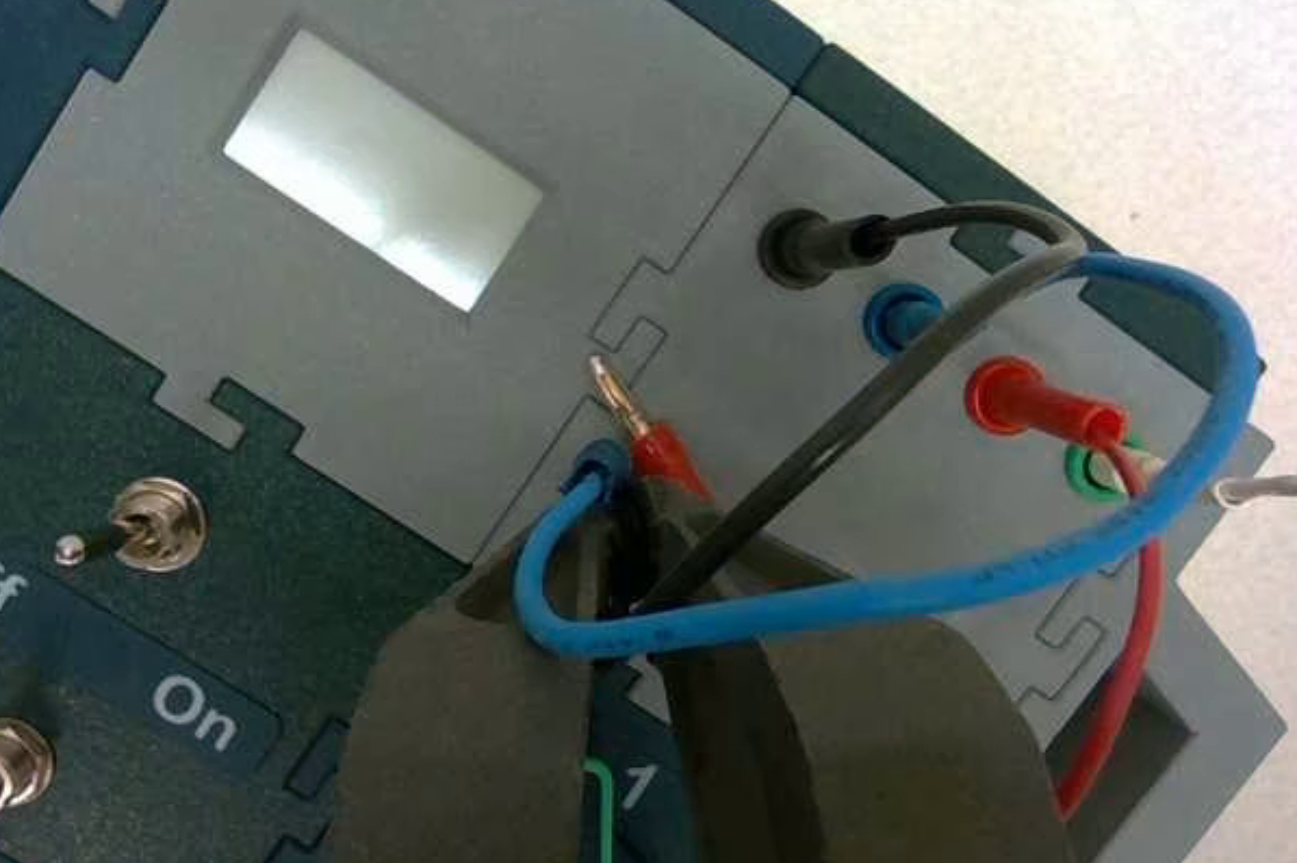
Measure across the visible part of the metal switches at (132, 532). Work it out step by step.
Real size ≈ 1.5 cm
Edges: (130, 567), (136, 480)
Apparent size = √((136 - 130)² + (567 - 480)²) = 87 px
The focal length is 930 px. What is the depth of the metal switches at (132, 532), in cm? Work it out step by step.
Depth = focal length · real size / apparent size = 930 · 1.5 / 87 = 16.0 cm
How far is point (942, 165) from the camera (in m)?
0.16
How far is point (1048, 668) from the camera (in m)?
0.17
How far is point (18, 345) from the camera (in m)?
0.16
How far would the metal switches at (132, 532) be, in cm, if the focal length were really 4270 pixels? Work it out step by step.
Depth = focal length · real size / apparent size = 4270 · 1.5 / 87 = 73.6 cm
